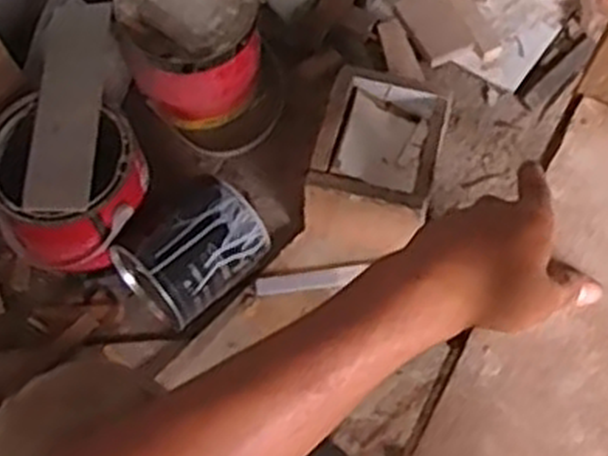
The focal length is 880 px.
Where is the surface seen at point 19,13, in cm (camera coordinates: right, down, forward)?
(-31.9, -24.2, 97.3)

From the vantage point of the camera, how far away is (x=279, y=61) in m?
1.042

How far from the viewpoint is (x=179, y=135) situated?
40.30 inches

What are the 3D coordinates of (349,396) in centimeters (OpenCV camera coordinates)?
(2.0, 7.4, 39.7)

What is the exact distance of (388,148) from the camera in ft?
3.013

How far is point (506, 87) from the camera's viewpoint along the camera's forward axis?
1.046m

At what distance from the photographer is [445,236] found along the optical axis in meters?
0.431

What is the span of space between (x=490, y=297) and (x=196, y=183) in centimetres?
53.5

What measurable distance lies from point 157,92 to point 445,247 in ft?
1.883

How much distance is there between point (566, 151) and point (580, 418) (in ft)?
0.528

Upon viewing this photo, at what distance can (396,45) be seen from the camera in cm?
105.6

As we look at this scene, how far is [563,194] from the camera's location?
1.732 feet

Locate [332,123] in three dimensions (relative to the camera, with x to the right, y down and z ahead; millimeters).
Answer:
(29, -110, 915)

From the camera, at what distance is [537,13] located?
3.541 feet

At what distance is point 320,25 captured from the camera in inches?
41.27

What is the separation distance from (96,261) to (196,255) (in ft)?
0.403
